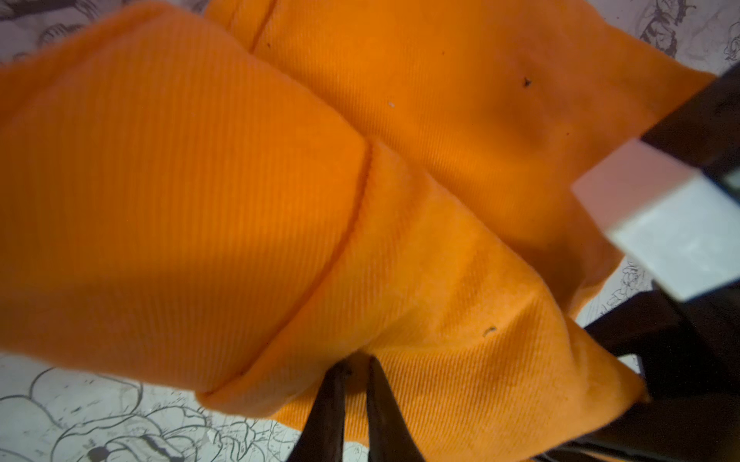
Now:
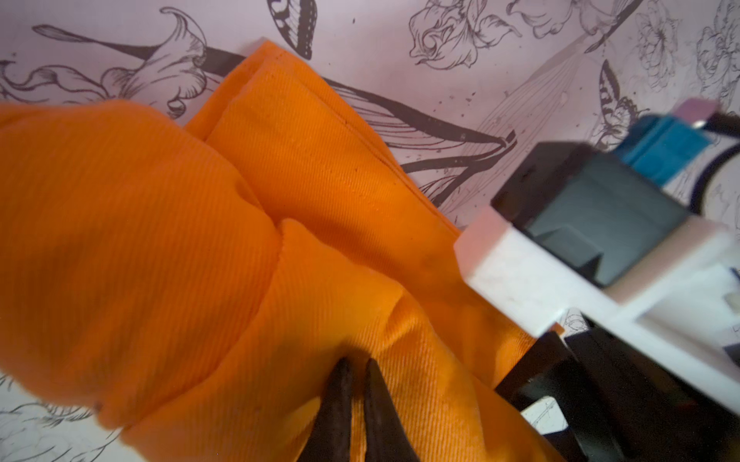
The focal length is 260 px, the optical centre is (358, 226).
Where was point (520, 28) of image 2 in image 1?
out of view
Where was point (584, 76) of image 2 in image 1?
out of view
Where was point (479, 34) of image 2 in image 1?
out of view
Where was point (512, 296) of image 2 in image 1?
moved
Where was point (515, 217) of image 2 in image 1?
moved
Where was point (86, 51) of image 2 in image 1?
out of view
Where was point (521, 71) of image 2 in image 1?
out of view
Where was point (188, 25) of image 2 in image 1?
out of view
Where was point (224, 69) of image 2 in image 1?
out of view
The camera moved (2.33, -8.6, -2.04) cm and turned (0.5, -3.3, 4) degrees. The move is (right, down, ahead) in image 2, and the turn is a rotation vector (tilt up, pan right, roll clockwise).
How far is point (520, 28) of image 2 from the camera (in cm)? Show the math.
Same point in image 1: out of view, so can't triangulate
Depth ≈ 16.6 cm
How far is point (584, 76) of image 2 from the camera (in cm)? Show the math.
Same point in image 1: out of view, so can't triangulate
Depth ≈ 18.6 cm
